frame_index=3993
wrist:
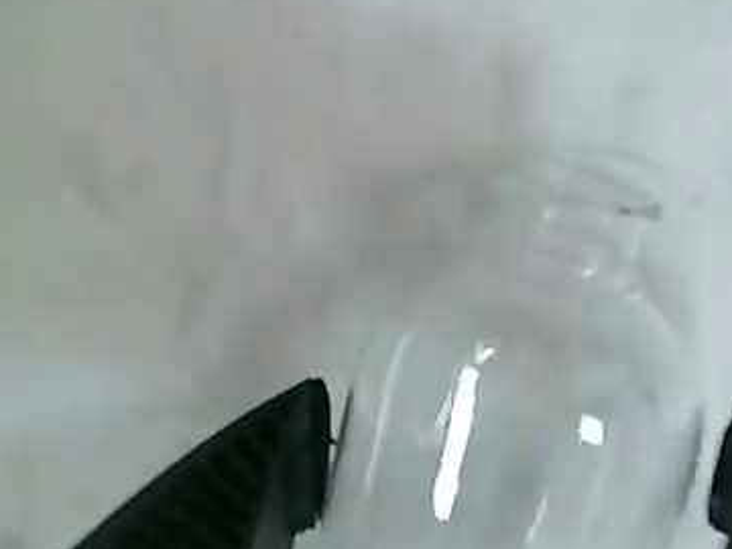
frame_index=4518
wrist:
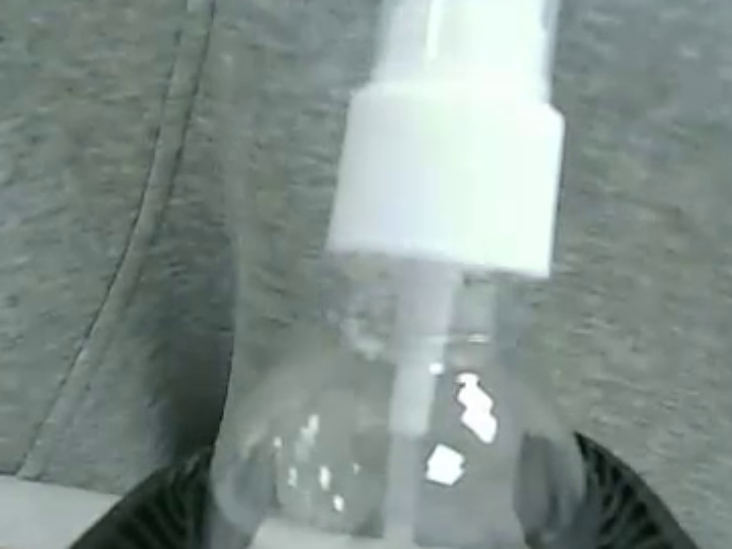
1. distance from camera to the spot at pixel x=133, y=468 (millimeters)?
297 mm.
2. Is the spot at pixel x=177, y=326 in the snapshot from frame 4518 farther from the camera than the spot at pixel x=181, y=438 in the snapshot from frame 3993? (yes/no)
Yes.
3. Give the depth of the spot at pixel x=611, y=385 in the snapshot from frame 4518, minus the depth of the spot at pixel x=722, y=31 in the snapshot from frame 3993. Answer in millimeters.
97 mm.
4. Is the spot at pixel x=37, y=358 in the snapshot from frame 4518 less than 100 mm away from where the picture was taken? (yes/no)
No.
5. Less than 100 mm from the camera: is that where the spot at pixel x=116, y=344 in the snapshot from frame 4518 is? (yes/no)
No.
